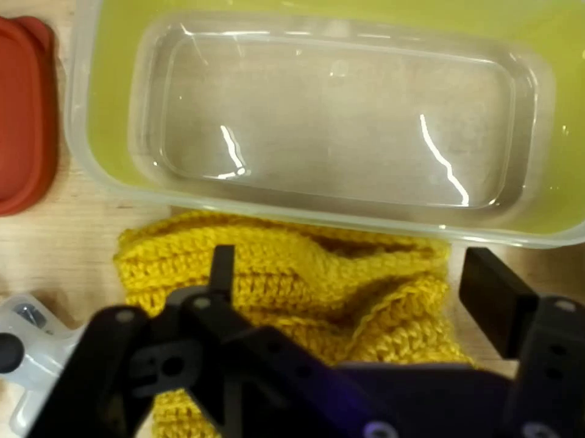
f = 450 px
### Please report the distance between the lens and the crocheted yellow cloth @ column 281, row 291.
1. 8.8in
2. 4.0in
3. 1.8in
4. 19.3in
1

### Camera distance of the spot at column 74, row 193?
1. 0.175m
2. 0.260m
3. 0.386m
2

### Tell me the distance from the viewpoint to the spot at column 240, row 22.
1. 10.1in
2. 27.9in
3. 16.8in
1

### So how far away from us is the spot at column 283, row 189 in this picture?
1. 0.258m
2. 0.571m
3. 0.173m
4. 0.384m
1

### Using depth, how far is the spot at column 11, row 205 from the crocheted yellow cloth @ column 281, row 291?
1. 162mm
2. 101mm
1

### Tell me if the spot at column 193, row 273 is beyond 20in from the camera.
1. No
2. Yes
1

